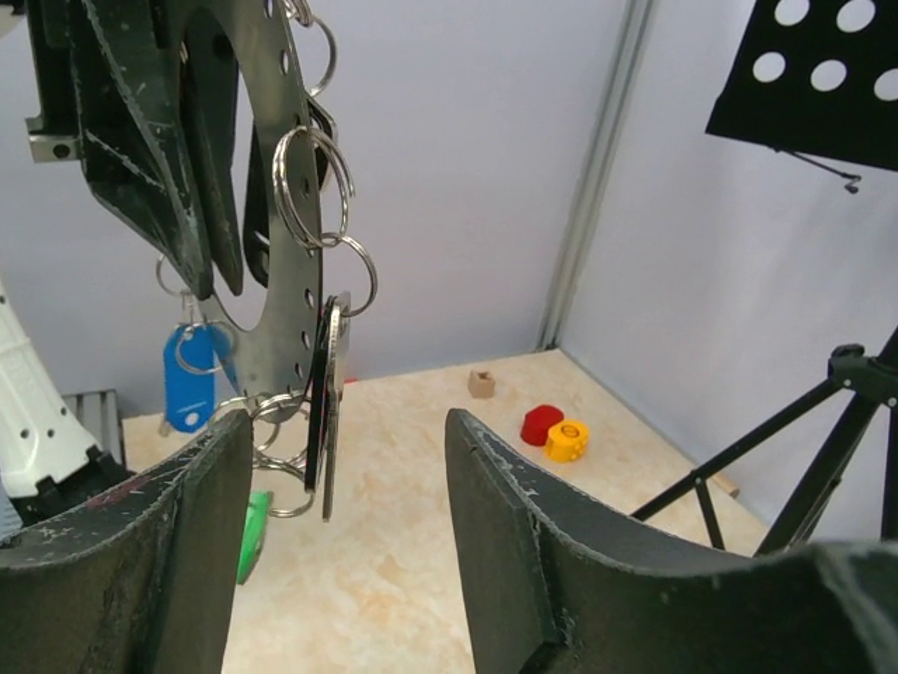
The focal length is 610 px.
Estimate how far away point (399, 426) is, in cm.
82.7
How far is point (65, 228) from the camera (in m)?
0.702
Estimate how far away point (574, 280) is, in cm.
101.6
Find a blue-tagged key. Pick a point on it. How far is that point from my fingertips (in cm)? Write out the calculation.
Where the fingertips would meet: at (348, 425), depth ≈ 14.9 cm
Blue-tagged key: at (188, 375), depth ≈ 25.2 cm
Ahead = object depth - fingertip depth = 25.2 - 14.9 = 10.3 cm
Right of the fingertips ≈ -6.9 cm
Down from the fingertips ≈ -0.6 cm
Distance = √(ahead² + right² + down²) = √(10.3² + (-6.9)² + (-0.6)²) = 12.4 cm
